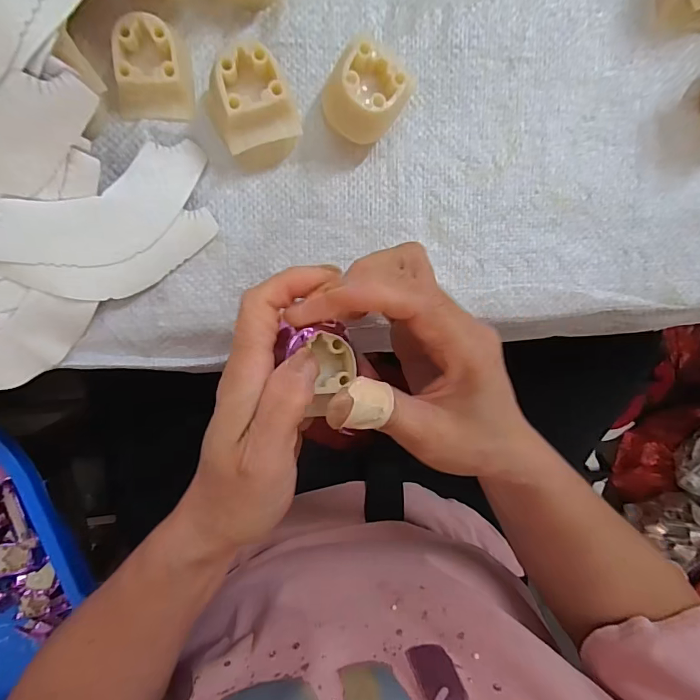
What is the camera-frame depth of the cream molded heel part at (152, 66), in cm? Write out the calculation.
Edge pixels: (148, 12), (148, 119)
Real size across the view ≈ 5.4 cm
Apparent size = 119 - 12 = 107 px
Focal length ≈ 440 px
Distance = focal length × real size / apparent size = 440 × 5.4 / 107 = 22.2 cm
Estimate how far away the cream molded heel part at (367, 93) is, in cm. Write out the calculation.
Edge pixels: (390, 55), (337, 135)
Real size across the view ≈ 4.9 cm
Apparent size = √((390 - 337)² + (135 - 55)²) = 96 px
Distance = focal length × real size / apparent size = 440 × 4.9 / 96 = 22.5 cm
